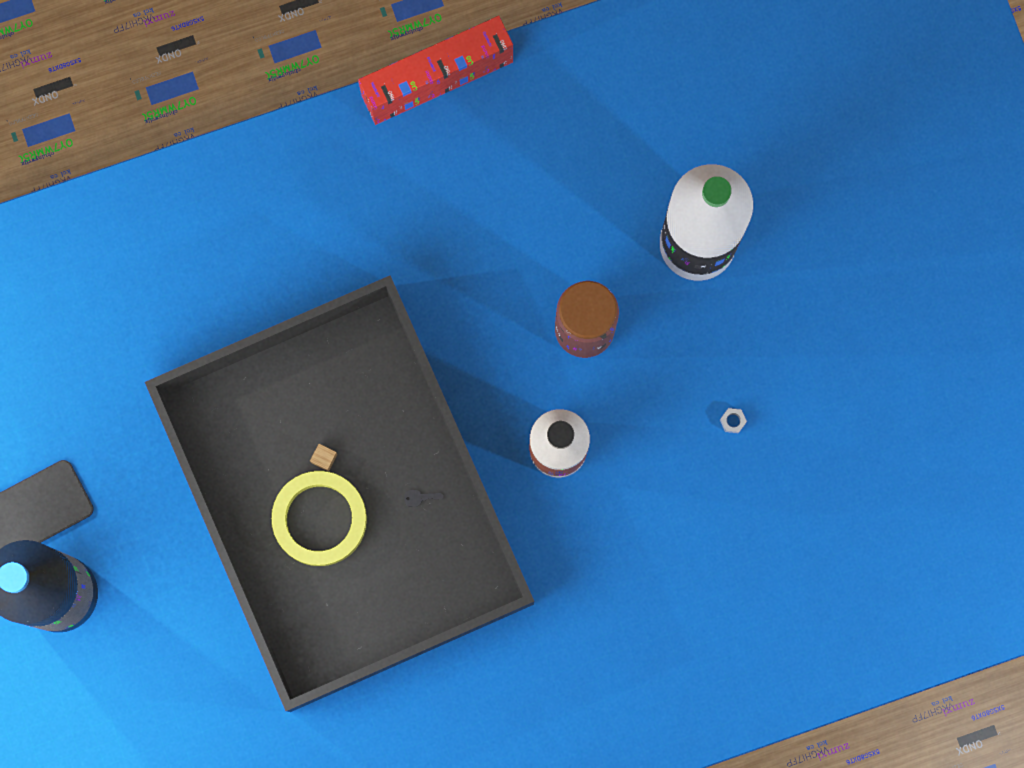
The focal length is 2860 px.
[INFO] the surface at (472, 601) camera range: 3.24 m
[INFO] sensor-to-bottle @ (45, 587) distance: 2.98 m
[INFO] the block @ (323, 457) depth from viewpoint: 3.24 m
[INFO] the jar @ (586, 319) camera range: 3.13 m
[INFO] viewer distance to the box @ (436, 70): 3.23 m
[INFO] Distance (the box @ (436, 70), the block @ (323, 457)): 0.46 m
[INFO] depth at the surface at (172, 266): 3.29 m
